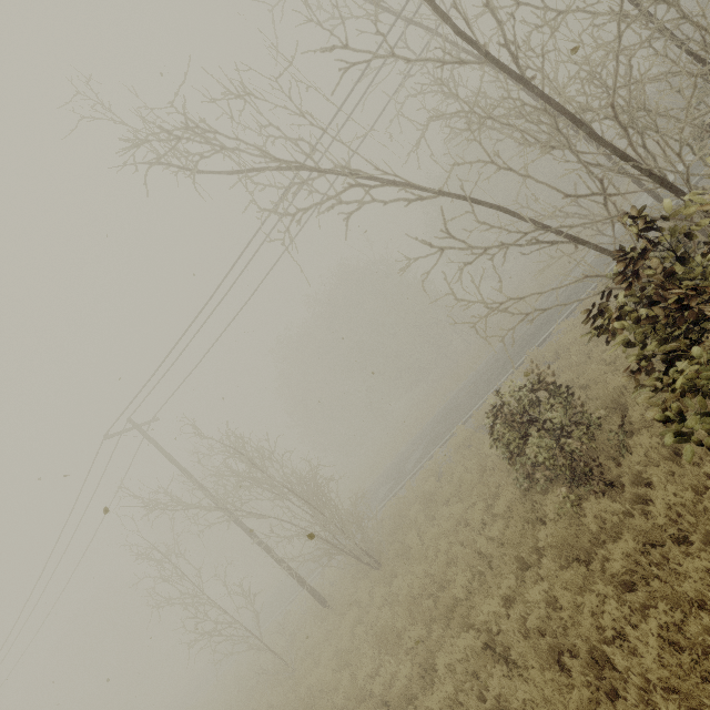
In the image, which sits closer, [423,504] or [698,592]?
[698,592]

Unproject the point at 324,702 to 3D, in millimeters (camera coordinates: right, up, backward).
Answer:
(-847, -9651, -9852)

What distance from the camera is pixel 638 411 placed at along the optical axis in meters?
7.04

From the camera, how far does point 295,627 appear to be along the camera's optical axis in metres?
16.9

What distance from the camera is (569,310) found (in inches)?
636

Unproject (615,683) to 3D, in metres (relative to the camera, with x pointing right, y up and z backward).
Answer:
(3.17, -4.00, -4.32)

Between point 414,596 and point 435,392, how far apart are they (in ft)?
74.6

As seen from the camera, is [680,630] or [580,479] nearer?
[680,630]

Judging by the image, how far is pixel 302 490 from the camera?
1464cm

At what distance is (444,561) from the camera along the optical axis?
9.42m

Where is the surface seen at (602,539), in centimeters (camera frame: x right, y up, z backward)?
(412, -307, -590)

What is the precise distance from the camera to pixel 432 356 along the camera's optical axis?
1325 inches

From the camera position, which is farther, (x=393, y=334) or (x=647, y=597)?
(x=393, y=334)

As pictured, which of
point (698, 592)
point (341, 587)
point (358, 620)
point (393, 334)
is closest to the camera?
point (698, 592)

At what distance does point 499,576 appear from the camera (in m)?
7.32

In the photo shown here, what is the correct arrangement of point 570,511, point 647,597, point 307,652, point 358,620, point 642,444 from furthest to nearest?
1. point 307,652
2. point 358,620
3. point 570,511
4. point 642,444
5. point 647,597

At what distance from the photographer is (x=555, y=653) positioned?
554 centimetres

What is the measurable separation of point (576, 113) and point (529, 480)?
24.1 ft

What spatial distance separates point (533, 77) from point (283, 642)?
75.2 ft
